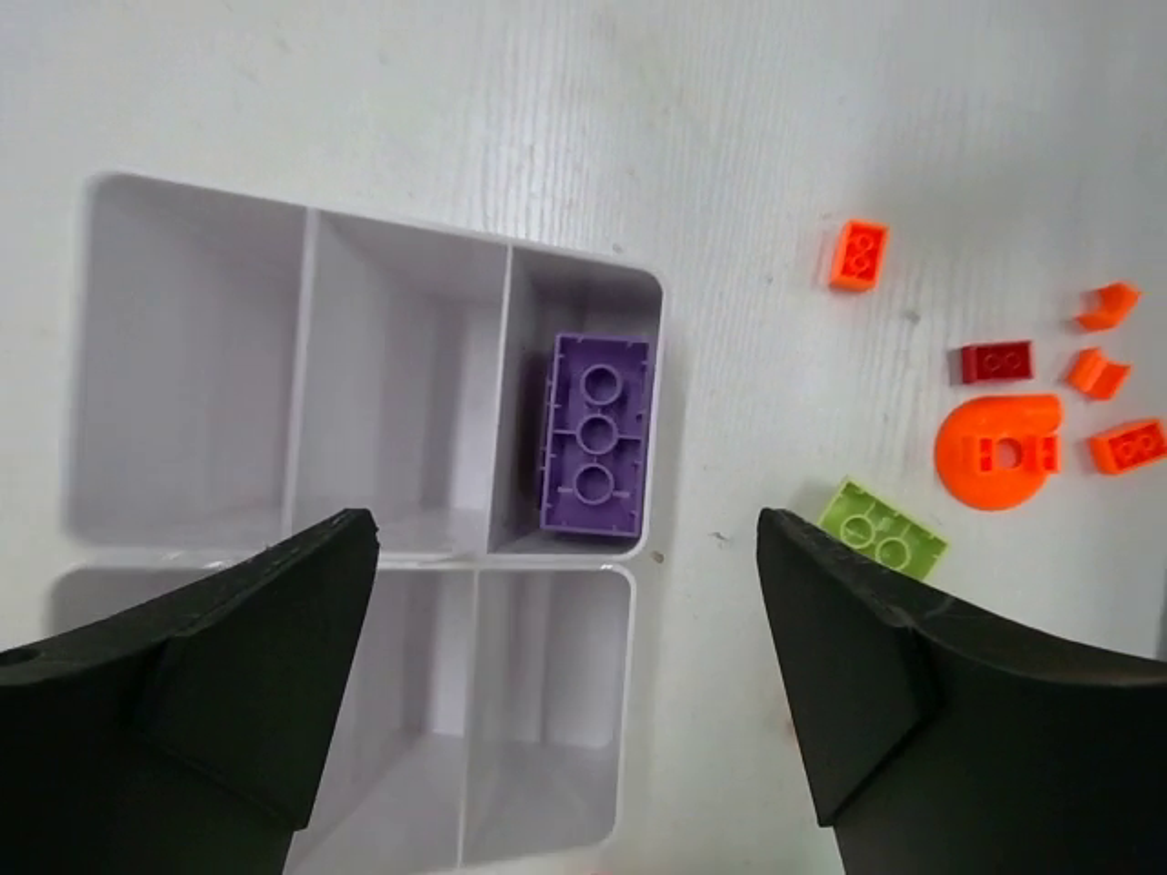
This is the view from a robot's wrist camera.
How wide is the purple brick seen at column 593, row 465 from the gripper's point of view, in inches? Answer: 1.3in.
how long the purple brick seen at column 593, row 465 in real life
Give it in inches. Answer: 2.5in.
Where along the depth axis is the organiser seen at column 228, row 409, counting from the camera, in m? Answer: 0.231m.
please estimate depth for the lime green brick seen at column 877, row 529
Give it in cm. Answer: 27.5cm.
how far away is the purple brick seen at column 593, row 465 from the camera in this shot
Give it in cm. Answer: 22.7cm.
